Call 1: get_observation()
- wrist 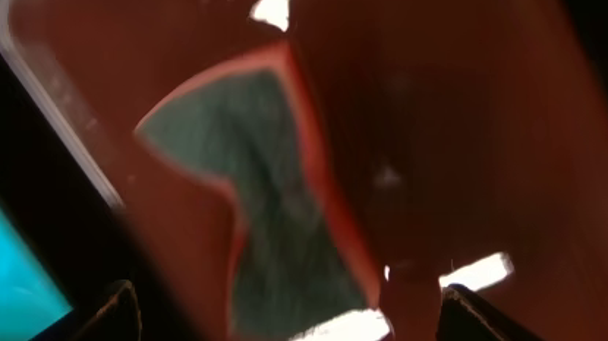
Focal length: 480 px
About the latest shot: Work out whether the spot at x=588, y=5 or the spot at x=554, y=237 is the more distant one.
The spot at x=554, y=237 lies farther out.
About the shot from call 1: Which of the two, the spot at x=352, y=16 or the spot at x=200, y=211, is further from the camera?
The spot at x=200, y=211 is farther.
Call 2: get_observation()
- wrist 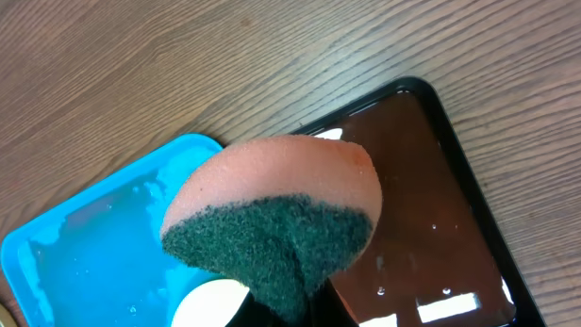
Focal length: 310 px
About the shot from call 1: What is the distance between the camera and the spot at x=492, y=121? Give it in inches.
It's roughly 6.5 inches from the lens.
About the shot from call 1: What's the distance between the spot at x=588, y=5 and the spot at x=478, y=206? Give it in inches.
Looks like 2.9 inches.
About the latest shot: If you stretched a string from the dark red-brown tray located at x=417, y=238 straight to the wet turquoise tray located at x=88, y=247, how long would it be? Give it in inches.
The distance is about 17.0 inches.
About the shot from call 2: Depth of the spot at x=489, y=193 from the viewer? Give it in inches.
The camera is 11.5 inches from the spot at x=489, y=193.
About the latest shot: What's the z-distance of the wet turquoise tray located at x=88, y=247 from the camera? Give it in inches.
16.8 inches.
